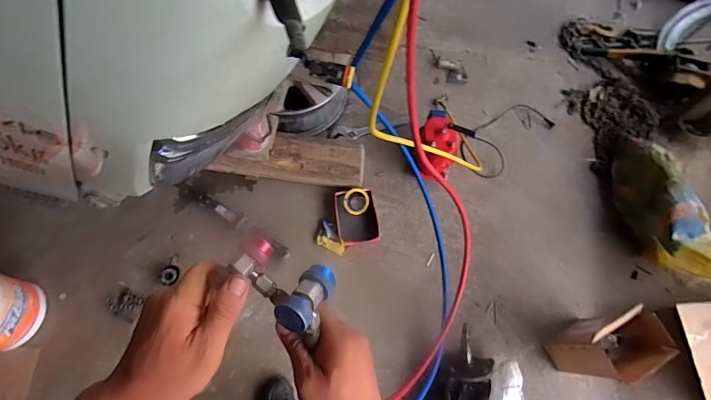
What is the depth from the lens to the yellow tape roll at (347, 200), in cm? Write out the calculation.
Edges: (356, 188), (356, 215)
Real size across the view ≈ 10.5 cm
Apparent size = 215 - 188 = 27 px
Focal length ≈ 390 px
Distance = focal length * real size / apparent size = 390 * 10.5 / 27 = 151.7 cm
